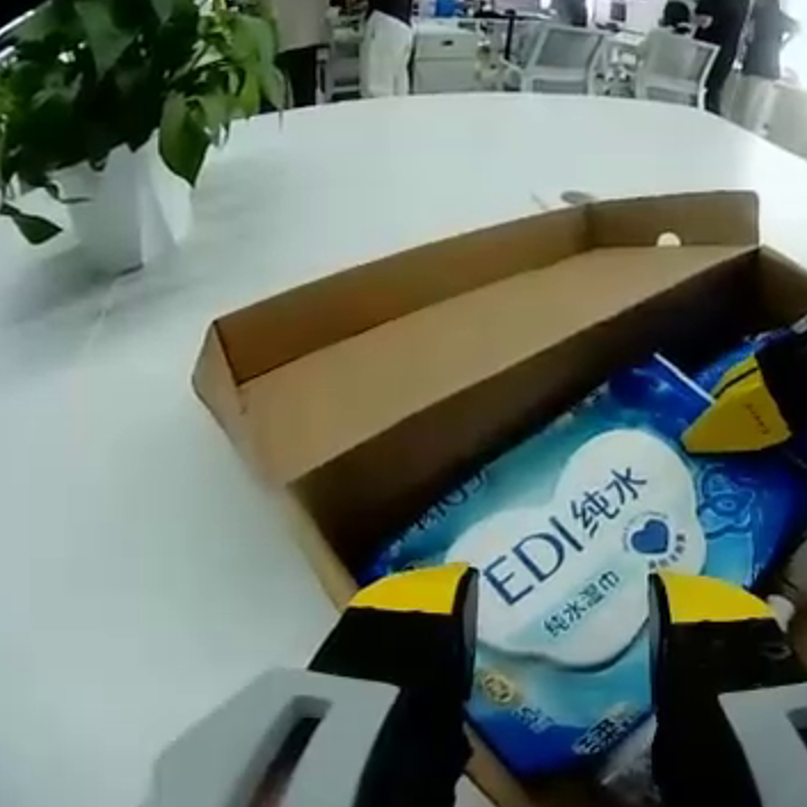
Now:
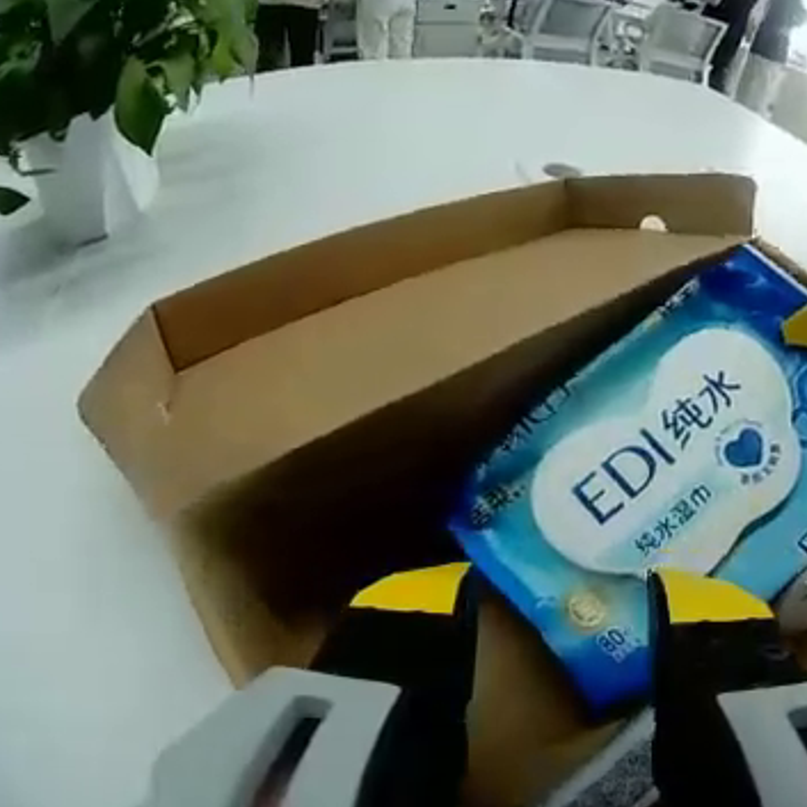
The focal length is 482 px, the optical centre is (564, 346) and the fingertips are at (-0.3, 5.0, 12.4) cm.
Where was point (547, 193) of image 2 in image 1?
[568, 218]
